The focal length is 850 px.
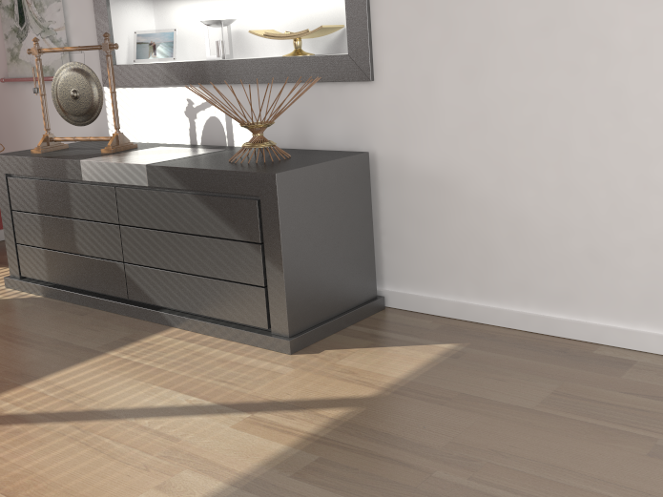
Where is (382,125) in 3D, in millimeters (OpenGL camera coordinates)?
(187, 454, -3098)

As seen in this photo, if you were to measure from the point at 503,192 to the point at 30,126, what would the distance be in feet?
9.26

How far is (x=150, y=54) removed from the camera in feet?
13.0

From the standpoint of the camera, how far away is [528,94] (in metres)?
2.70

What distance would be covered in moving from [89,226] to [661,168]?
218 centimetres

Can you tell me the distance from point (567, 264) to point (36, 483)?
5.56 ft

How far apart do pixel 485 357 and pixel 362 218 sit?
0.72 meters

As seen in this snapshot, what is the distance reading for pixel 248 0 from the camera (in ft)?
12.2

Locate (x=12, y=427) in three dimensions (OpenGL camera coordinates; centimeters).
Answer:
(-89, -50, -244)

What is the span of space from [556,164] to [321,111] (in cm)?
99

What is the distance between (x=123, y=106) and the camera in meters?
4.03

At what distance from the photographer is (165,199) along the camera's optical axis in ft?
10.2

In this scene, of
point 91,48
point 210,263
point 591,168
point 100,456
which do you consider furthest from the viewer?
point 91,48

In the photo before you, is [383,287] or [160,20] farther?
[160,20]

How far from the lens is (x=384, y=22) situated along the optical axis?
2.99 metres

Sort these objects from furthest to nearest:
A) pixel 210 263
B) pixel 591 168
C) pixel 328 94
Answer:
pixel 328 94 → pixel 210 263 → pixel 591 168

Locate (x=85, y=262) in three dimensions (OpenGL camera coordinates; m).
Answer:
(-1.00, -0.06, -3.51)

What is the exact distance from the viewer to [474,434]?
2.19 m

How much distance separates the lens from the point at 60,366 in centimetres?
289

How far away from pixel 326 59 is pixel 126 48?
130 centimetres

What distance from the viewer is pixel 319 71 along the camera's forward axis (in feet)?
10.5

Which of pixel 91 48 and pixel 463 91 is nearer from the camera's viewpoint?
pixel 463 91

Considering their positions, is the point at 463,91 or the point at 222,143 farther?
the point at 222,143
